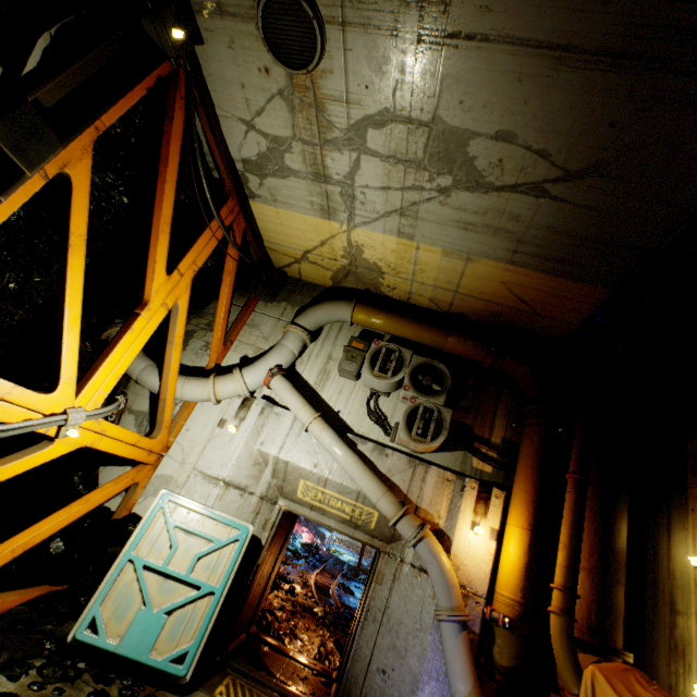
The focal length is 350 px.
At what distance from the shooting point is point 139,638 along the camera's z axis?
455 centimetres

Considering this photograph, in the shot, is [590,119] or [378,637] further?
[378,637]

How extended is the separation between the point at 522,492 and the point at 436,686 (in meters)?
2.89

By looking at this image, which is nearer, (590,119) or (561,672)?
(590,119)

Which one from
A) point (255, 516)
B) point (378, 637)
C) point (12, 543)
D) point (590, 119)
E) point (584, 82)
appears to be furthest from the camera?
point (255, 516)

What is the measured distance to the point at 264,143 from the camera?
5.45m

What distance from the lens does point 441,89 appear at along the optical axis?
3926mm

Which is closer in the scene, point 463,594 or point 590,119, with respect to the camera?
point 590,119

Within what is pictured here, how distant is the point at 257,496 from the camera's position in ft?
20.7

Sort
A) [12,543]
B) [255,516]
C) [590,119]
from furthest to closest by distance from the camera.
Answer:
[255,516] > [12,543] > [590,119]

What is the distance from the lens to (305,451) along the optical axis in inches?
249

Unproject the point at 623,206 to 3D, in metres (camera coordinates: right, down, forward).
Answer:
(3.36, -1.74, 4.26)

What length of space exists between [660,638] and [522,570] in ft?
6.16

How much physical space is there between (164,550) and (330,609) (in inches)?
278

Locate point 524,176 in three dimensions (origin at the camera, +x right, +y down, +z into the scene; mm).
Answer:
(2222, -2167, 4402)

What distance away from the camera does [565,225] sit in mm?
4754

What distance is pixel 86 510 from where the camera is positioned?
5297mm

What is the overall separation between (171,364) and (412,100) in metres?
5.39

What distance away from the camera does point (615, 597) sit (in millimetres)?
4629

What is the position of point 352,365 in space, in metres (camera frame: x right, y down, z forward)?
(0.08, 0.34, 6.97)

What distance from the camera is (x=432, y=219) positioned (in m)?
5.48

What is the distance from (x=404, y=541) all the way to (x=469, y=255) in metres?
4.96

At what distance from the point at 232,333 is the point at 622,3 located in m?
7.27
